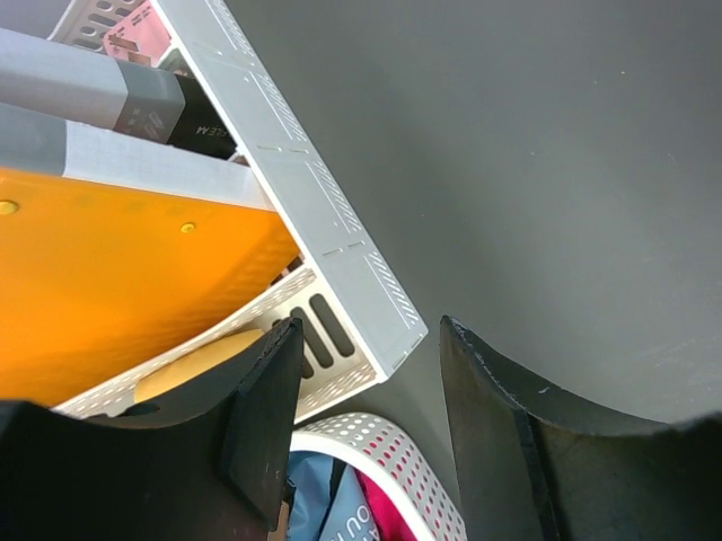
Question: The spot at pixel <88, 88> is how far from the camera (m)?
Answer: Around 0.218 metres.

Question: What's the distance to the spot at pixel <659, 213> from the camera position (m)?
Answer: Estimated at 0.263 metres.

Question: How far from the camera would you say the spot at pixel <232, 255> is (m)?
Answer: It's roughly 0.301 metres from the lens.

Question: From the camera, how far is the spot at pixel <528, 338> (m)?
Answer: The spot at pixel <528, 338> sits about 0.308 metres away.

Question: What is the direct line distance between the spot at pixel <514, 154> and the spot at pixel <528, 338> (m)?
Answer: Estimated: 0.126 metres.

